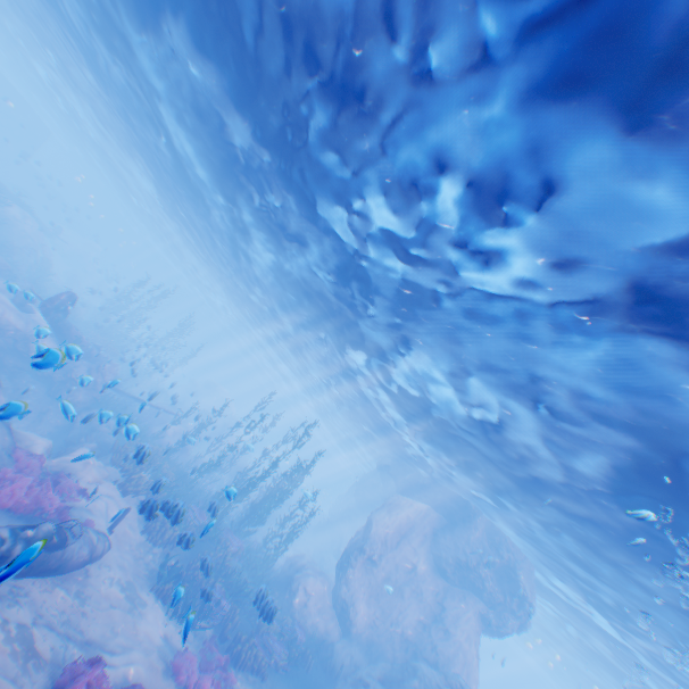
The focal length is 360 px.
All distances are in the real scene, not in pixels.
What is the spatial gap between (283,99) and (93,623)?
1512 centimetres

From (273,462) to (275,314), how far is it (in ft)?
44.2

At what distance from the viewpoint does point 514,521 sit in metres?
20.1

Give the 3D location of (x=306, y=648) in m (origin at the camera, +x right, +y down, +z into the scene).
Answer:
(-1.65, 13.06, 15.78)

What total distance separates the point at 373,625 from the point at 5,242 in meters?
35.8

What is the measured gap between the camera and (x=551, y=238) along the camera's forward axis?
7135 mm

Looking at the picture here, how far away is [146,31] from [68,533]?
684 inches

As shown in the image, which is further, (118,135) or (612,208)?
(118,135)

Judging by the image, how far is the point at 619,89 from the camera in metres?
4.94

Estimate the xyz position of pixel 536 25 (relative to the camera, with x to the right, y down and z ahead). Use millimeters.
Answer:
(2692, -4493, 5108)

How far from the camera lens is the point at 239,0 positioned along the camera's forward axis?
352 inches

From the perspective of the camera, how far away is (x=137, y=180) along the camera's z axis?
116ft

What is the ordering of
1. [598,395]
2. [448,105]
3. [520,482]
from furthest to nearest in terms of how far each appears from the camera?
[520,482], [598,395], [448,105]

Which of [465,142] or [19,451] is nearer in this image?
[465,142]

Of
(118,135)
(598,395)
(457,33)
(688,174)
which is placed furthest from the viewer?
(118,135)

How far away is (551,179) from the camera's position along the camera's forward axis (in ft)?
20.9

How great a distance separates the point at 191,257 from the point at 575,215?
42.8 metres

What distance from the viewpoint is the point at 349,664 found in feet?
57.2

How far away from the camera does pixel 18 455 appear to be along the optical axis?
11408 millimetres

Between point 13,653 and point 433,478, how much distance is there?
24398mm

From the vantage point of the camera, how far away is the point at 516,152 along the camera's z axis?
6511mm

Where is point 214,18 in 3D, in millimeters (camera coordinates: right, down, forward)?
(-3696, -9232, 10124)

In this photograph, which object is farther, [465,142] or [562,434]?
[562,434]
